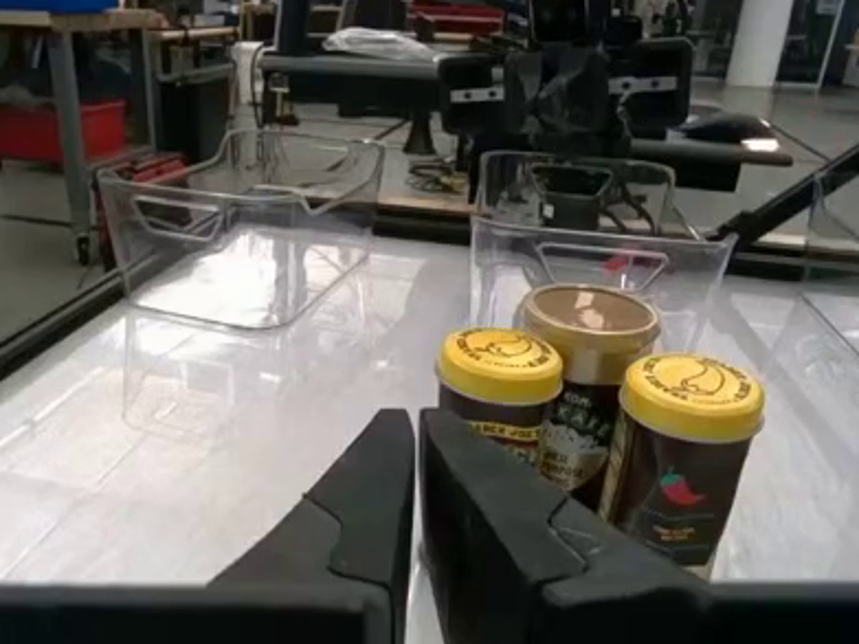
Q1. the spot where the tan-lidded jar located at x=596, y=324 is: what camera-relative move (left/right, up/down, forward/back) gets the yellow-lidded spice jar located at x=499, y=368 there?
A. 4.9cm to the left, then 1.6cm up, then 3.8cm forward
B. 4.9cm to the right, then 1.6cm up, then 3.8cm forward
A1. B

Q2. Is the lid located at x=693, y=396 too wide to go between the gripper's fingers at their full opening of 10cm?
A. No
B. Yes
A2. A

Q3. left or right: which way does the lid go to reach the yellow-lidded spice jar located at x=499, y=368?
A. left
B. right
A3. A

